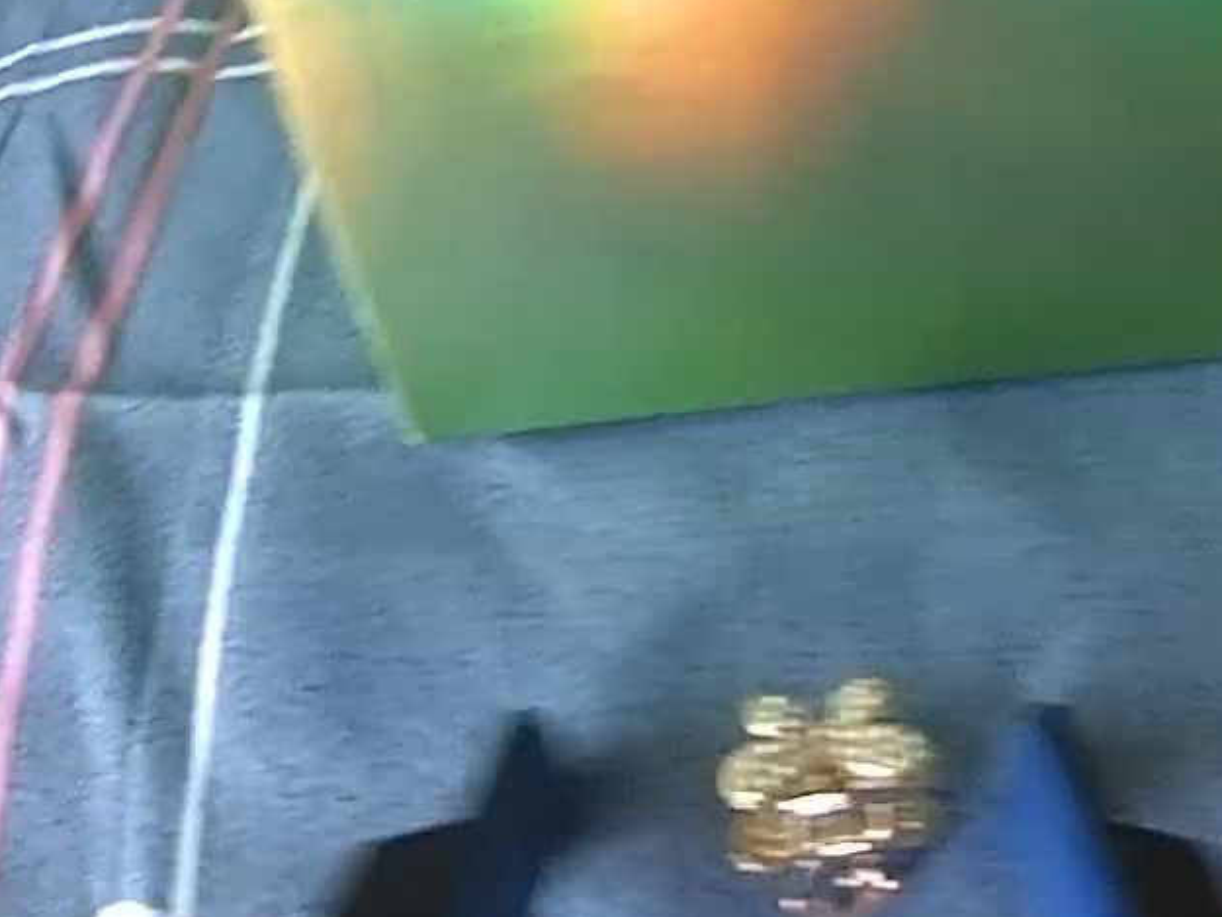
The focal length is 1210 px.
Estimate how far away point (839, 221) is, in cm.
13.0
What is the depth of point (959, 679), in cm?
13.5
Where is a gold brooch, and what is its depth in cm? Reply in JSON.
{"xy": [826, 798], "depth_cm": 11.4}
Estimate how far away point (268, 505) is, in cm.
14.9
